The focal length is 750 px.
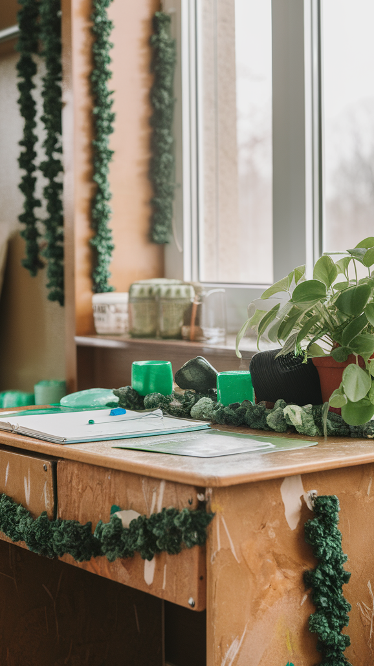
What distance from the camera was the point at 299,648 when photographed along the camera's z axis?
2.79 ft

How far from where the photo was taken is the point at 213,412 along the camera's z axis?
1132mm

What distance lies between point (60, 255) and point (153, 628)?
95 cm

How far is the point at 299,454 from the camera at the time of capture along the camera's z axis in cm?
88

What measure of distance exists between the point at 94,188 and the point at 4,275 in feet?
2.03

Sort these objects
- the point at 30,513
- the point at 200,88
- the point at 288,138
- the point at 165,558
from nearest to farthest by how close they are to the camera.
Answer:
the point at 165,558, the point at 30,513, the point at 288,138, the point at 200,88

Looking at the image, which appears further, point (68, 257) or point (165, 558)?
point (68, 257)

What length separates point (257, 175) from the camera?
5.55 feet

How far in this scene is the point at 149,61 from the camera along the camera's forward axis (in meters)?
1.89

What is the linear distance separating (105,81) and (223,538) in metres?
1.29

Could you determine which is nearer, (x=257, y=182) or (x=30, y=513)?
(x=30, y=513)

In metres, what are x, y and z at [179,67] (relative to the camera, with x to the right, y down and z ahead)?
(-0.02, -0.67, 1.89)

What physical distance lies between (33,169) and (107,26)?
460 mm

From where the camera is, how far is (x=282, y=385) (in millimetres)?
1099

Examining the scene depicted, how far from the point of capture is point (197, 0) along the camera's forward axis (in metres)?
1.85

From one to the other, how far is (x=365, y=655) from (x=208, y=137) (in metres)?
1.29

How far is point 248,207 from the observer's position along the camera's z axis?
173cm

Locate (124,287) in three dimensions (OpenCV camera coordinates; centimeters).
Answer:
(-15, -11, 185)

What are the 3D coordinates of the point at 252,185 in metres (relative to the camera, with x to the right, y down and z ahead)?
(0.15, -0.34, 1.71)

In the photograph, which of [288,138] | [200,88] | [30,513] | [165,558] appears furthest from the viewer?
[200,88]

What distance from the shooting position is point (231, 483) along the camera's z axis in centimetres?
76

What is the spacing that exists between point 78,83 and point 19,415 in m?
0.87

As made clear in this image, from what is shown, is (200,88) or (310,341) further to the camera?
(200,88)
